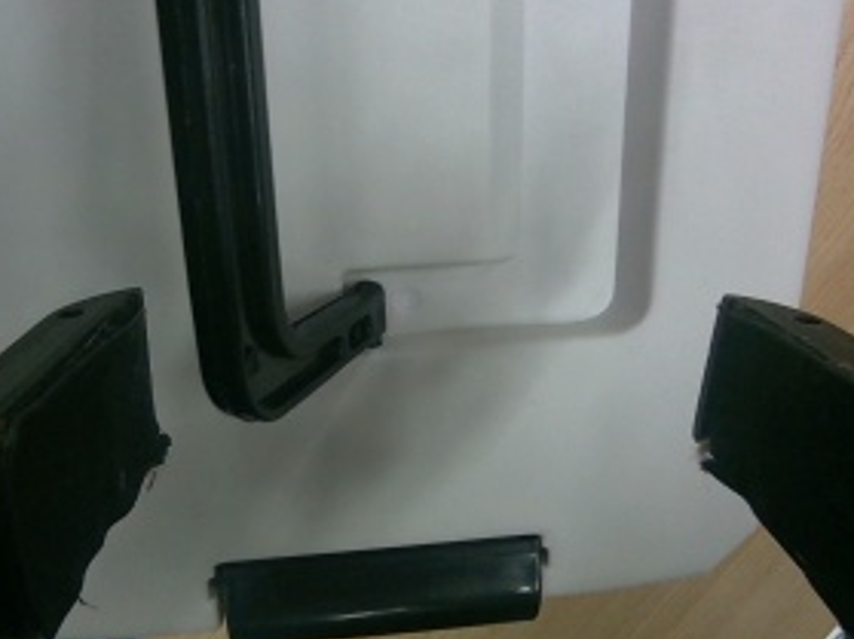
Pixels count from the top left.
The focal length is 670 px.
To close the gap between the black handle at x=221, y=215 and the lid at x=570, y=123 by moving only the lid at x=570, y=123, which way should the arm slide it in the image, left or right?
left
If the rule is 'grab the black handle at x=221, y=215 unless it is closer to the camera than the black latch at x=381, y=591', should the black handle at x=221, y=215 be grabbed?
no
Which of the two gets the smaller horizontal pixel coordinate, the black handle at x=221, y=215 or the black latch at x=381, y=591?
the black handle
If the photo were read like a map with north at the top, which of the lid at x=570, y=123 or the black latch at x=381, y=591 would be further north?
the lid
Were both items moved onto the same ray from the camera without changing their distances, which would be the occluded one, the lid at x=570, y=123 or the black handle at x=221, y=215?
the lid
If a detector's box slid from the lid at x=570, y=123 onto the black latch at x=381, y=591 by mistake, did it slide left or right?
left
